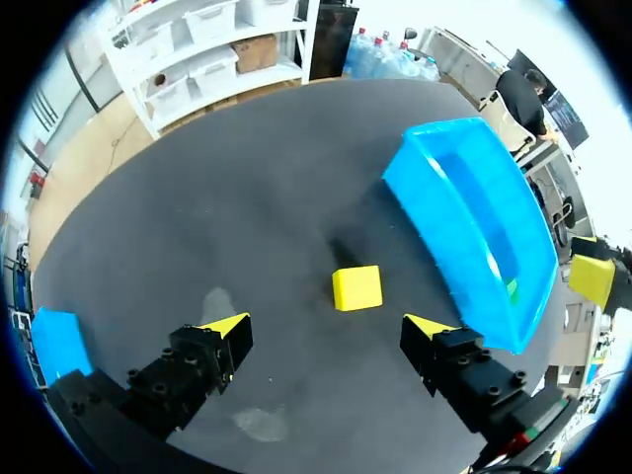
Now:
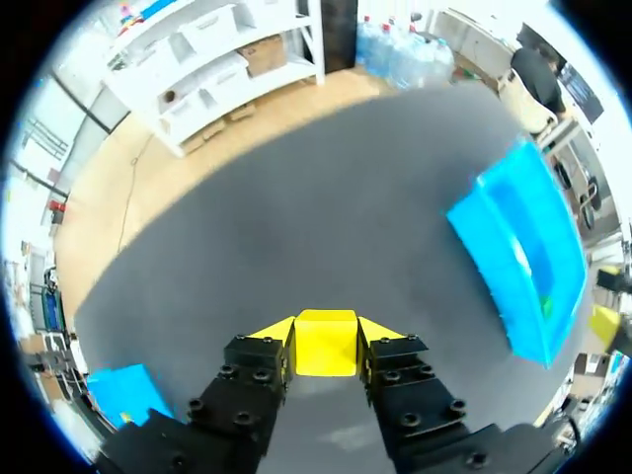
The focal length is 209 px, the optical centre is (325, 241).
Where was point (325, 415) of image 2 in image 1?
[233, 387]
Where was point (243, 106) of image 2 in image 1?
[226, 99]
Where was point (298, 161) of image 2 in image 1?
[243, 123]
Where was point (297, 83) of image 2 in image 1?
[282, 84]
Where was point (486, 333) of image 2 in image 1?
[434, 314]
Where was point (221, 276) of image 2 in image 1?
[154, 217]
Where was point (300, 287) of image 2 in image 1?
[218, 230]
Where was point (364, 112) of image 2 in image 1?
[316, 89]
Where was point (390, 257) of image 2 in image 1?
[313, 208]
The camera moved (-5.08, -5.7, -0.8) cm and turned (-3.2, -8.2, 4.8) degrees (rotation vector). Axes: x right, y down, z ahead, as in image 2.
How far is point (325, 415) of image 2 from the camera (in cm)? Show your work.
Same point in image 1: (233, 387)
Lens distortion: too large to triangulate
Depth ≈ 16.5 cm
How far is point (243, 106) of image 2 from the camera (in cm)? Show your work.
Same point in image 1: (226, 99)
Lens distortion: too large to triangulate
Depth ≈ 109.7 cm
